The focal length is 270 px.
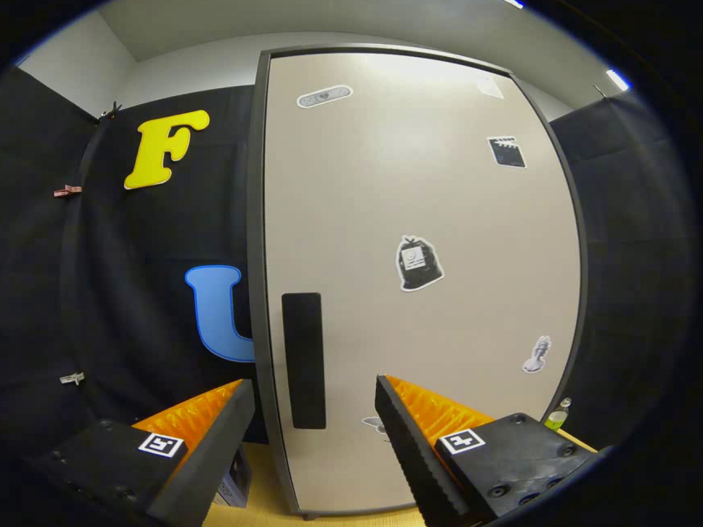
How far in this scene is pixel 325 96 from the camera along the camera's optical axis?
24.5cm

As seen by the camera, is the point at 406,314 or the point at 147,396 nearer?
the point at 406,314

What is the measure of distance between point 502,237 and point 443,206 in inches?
3.01

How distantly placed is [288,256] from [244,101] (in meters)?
0.779

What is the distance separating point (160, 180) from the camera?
1.955 feet

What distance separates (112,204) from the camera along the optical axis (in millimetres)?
540

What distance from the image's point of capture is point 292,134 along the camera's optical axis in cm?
24.1

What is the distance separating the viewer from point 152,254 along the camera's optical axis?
577 mm

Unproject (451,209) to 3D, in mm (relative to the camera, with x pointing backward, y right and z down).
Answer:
(-247, 101, -61)

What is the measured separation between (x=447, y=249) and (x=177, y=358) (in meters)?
0.704

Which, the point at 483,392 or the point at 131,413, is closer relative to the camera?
the point at 483,392

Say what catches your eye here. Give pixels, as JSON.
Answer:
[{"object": "table", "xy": [243, 526]}]

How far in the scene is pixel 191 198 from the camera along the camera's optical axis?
61.7 cm

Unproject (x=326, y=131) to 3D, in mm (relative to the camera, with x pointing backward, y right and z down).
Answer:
(-243, -21, -157)

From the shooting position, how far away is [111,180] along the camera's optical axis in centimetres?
54.0

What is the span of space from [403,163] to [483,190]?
0.301 feet

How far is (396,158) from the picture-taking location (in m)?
0.246
